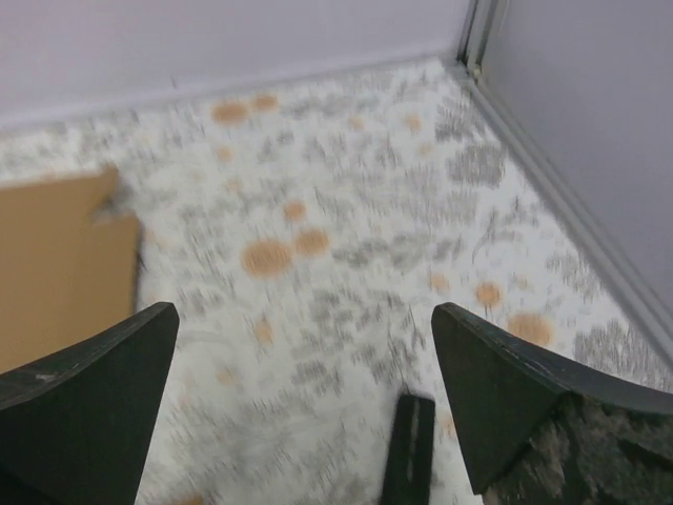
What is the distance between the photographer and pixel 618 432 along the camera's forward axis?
0.210 ft

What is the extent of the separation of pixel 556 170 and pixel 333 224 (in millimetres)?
215

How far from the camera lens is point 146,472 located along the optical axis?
27.2 centimetres

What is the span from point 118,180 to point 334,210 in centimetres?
21.3

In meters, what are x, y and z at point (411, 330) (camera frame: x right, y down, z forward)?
(0.054, 0.057, 0.333)

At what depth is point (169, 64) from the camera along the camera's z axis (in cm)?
49.1

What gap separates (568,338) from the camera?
1.087 ft

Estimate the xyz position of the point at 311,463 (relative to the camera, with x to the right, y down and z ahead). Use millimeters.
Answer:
(-16, 130, 278)

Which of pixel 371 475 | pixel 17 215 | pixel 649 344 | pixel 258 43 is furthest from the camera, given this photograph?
pixel 258 43

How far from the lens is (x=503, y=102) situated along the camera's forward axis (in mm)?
510

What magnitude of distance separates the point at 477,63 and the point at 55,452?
60.0 cm

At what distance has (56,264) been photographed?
0.365 m

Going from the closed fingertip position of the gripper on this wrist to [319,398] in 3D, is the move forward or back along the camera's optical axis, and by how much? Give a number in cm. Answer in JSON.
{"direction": "forward", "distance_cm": 15.4}

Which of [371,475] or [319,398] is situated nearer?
[371,475]

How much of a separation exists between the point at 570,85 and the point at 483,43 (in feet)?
0.520

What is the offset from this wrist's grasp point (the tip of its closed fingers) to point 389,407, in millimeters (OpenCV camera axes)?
(45, 82, 151)

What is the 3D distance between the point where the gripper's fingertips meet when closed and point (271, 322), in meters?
0.194

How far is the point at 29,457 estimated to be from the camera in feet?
0.225

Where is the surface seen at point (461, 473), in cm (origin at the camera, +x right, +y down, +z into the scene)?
(7.5, 13.3, 27.6)

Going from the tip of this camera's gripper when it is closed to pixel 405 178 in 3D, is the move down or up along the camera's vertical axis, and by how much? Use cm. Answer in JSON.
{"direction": "up", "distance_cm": 8.8}

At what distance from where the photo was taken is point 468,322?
12.3 centimetres

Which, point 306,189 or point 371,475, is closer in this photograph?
point 371,475

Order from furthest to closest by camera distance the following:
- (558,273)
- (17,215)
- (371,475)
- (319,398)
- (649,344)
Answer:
(17,215), (558,273), (649,344), (319,398), (371,475)

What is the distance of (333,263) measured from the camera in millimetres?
369

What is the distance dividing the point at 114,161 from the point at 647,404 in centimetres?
47.4

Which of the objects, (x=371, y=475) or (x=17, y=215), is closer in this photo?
(x=371, y=475)

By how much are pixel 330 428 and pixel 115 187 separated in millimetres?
300
